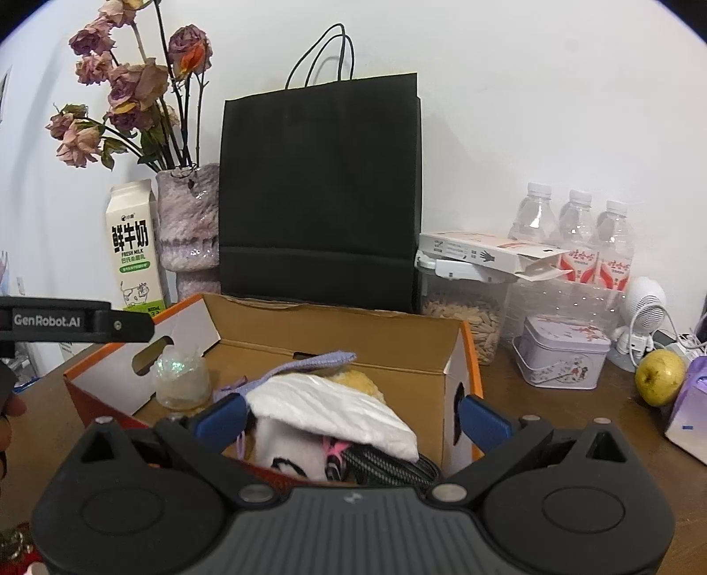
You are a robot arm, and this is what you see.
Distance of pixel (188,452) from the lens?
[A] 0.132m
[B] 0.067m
B
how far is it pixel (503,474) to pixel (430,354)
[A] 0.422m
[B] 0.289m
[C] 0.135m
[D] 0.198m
B
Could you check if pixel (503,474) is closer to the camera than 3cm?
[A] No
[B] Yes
A
